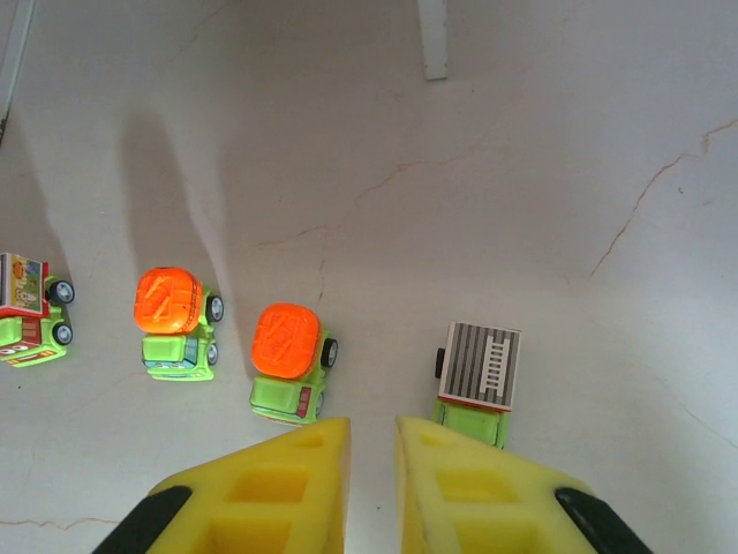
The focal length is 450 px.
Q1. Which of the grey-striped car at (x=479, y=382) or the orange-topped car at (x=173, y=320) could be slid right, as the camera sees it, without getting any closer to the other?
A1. the grey-striped car

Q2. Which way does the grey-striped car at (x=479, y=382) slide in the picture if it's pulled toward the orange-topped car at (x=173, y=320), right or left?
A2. left

